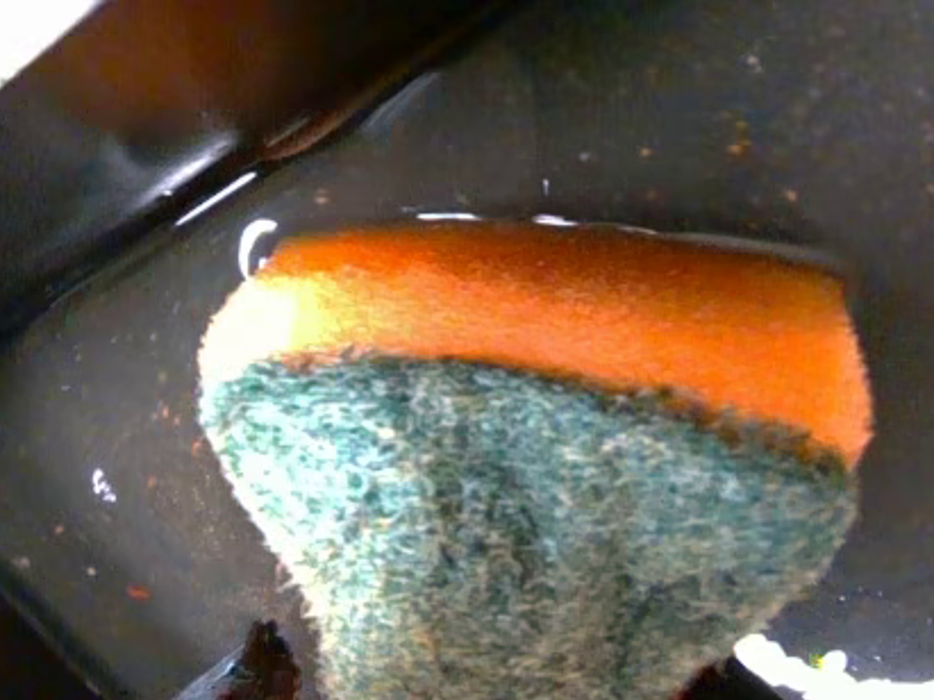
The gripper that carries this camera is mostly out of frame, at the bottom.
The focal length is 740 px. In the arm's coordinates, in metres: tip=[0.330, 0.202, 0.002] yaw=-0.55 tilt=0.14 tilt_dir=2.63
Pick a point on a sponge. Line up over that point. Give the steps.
Sponge: at (535, 417)
Spot straight below the gripper: (475, 672)
Offset right in the picture ≈ 0.007 m
Offset up in the picture ≈ 0.044 m
Picture right, in the arm's axes = (cos(yaw), sin(yaw)) = (cos(-0.55), sin(-0.55)) = (0.853, -0.523)
Picture up, in the arm's axes = (-sin(yaw), cos(yaw)) = (0.523, 0.853)
Move = offset right * picture right + offset up * picture up = 0.007 * (0.853, -0.523) + 0.044 * (0.523, 0.853) = (0.029, 0.034) m
New position = tip + move = (0.330, 0.202) + (0.029, 0.034) = (0.359, 0.236) m
Length of the move = sqrt(0.029^2 + 0.034^2) = 0.045 m
Lined up to begin with (within 0.02 m)? 0.045 >= 0.02, so no
